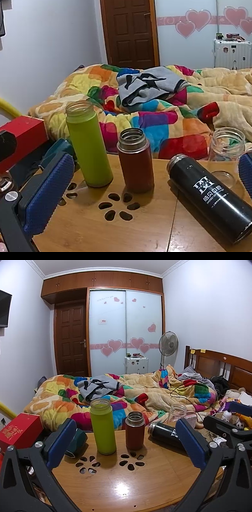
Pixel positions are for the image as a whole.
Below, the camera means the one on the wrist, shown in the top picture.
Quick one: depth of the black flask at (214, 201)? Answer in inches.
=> 10.5 in
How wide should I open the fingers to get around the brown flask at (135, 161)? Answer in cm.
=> 5.9 cm
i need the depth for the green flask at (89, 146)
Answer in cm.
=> 34.6 cm
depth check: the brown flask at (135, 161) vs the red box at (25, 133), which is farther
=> the red box
